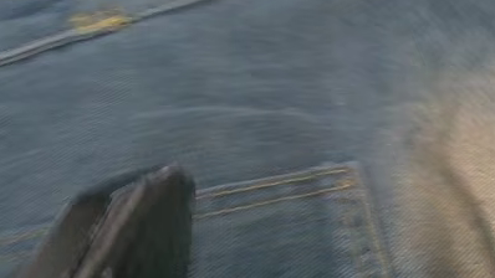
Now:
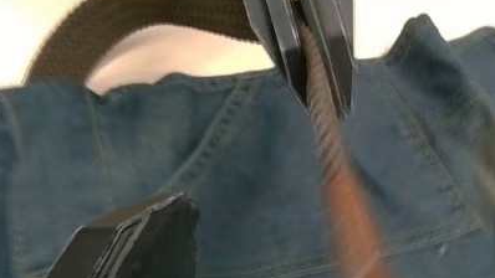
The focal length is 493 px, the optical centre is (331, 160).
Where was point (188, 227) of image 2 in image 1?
on the gripper
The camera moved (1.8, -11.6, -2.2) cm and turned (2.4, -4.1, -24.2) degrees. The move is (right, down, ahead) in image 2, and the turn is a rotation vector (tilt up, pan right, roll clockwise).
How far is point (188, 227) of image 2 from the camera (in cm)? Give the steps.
In image 1: it moves with the camera, so can't triangulate
Estimated depth ≈ 9.6 cm
